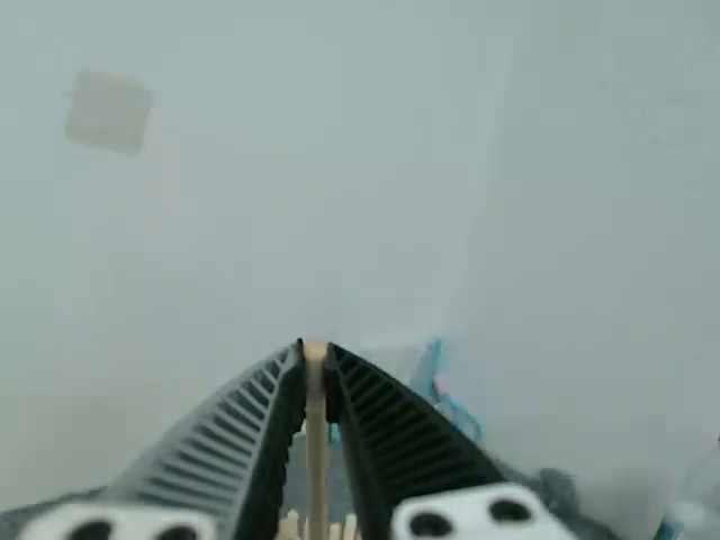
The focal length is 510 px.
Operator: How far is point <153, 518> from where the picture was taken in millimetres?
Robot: 70
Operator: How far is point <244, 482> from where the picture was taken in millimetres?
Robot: 81
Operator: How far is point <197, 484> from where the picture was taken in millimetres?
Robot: 80
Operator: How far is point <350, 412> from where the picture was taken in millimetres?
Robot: 97
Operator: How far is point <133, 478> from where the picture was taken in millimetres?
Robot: 81
